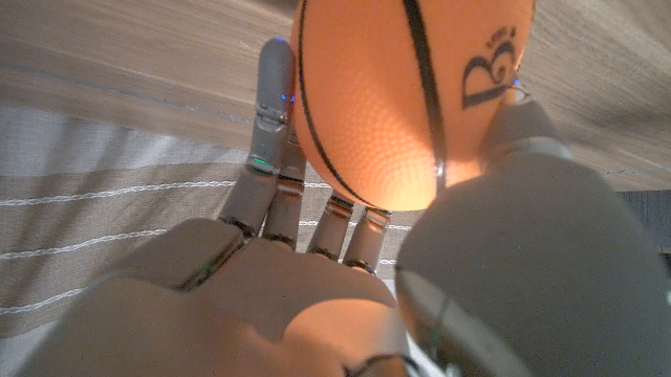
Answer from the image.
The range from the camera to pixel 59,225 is 52.3 centimeters.
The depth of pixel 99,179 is 54.5 centimeters.
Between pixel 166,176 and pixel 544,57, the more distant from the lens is pixel 166,176.
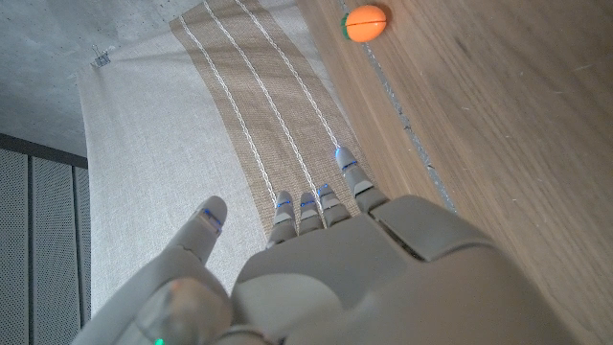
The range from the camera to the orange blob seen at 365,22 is 26.2 centimeters.
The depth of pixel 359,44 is 36.3 centimeters.
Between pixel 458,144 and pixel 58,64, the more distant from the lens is pixel 58,64.
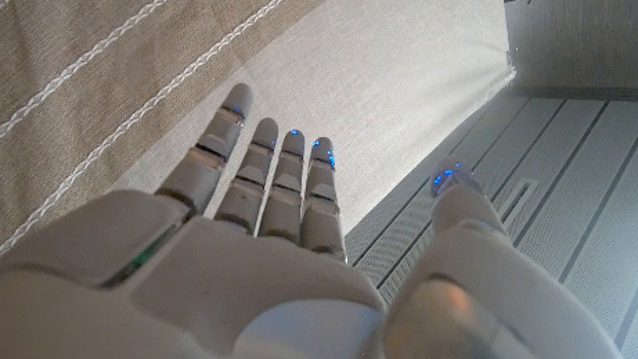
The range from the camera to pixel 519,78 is 216.8 centimeters.
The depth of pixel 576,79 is 194.8 centimeters.
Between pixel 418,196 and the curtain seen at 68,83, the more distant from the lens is pixel 418,196.
